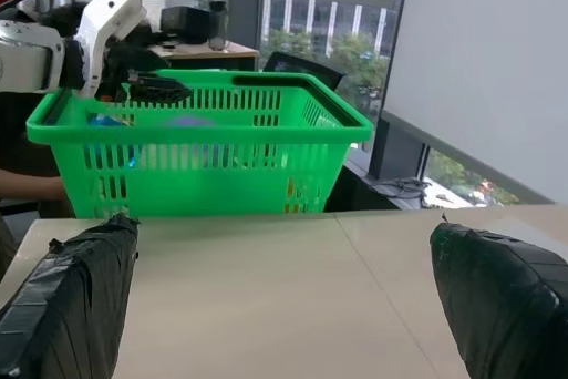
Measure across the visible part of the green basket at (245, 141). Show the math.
True span ≈ 36.8 cm
Opposite edges: (50, 144), (366, 140)
Span in the image = √((366 - 50)² + (144 - 140)²) = 316 px
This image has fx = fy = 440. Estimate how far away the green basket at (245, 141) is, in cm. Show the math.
Distance = focal length · true span / span in the image = 440 · 36.8 / 316 = 51.2 cm
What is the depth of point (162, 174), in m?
0.520
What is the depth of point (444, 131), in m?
0.928
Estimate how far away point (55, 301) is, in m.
0.064
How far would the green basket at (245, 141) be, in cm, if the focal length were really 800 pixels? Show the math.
Distance = focal length · true span / span in the image = 800 · 36.8 / 316 = 93.2 cm
